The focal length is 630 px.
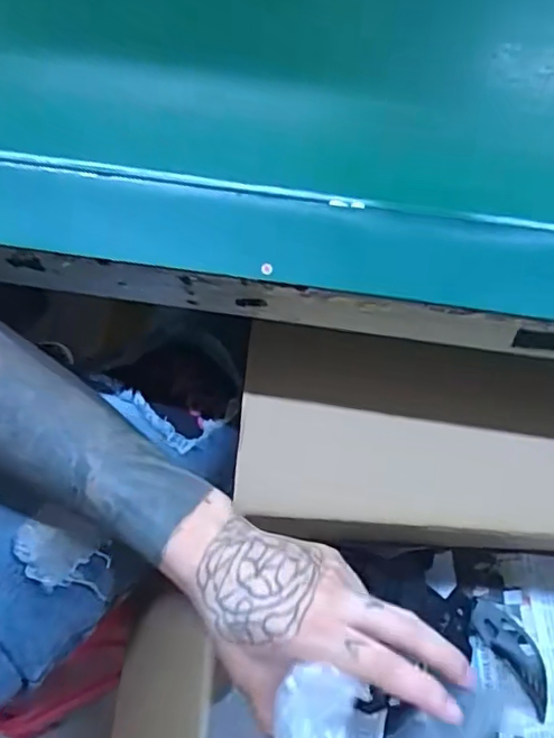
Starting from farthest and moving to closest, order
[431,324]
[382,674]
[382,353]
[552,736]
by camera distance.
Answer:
[552,736]
[382,353]
[431,324]
[382,674]

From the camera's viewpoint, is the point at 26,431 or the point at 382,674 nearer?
the point at 382,674

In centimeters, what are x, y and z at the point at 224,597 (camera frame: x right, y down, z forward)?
(-2.7, 12.4, 34.0)

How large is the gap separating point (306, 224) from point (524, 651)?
0.39 meters

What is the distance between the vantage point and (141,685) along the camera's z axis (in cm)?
48.7

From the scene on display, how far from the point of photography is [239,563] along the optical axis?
0.35 metres

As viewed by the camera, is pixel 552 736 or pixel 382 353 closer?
pixel 382 353

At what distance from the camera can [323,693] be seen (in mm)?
319

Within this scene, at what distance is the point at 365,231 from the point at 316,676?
23.4 cm

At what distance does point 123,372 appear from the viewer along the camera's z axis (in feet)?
1.65

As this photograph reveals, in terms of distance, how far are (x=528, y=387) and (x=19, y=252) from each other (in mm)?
312

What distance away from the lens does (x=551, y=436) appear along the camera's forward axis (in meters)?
0.42

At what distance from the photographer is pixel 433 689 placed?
12.18 inches

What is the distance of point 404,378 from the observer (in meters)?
0.42

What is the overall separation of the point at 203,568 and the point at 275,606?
0.04 m

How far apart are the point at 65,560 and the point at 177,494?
0.411 feet

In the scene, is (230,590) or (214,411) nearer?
(230,590)

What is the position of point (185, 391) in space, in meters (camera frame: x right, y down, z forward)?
(-0.068, 0.019, 0.495)

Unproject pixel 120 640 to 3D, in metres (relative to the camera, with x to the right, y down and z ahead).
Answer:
(-0.160, 0.283, 0.660)

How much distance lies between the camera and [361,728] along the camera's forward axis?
1.097 feet

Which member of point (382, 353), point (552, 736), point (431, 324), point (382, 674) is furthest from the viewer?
point (552, 736)

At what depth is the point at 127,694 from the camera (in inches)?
19.70

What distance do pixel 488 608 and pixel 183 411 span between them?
306mm
